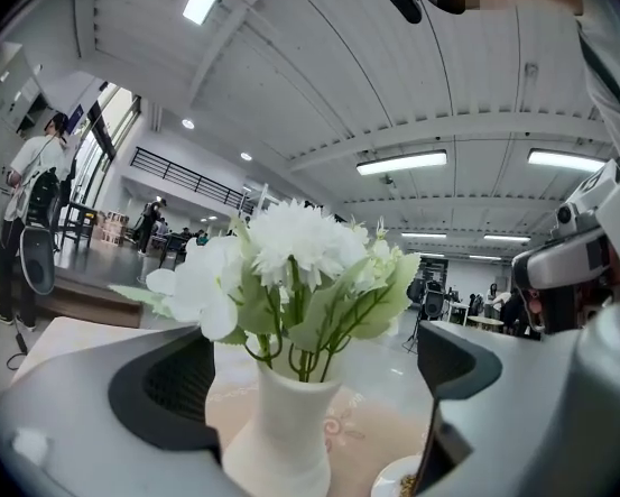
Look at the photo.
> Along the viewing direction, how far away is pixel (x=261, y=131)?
It's about 234.3 centimetres away.
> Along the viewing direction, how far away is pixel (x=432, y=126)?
It's about 136.5 centimetres away.
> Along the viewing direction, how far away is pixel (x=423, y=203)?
It's about 308.2 centimetres away.
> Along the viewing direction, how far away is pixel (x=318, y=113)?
It's about 180.8 centimetres away.
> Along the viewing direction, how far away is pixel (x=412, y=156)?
It's about 164.8 centimetres away.
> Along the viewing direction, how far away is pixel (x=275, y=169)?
It's about 294.2 centimetres away.
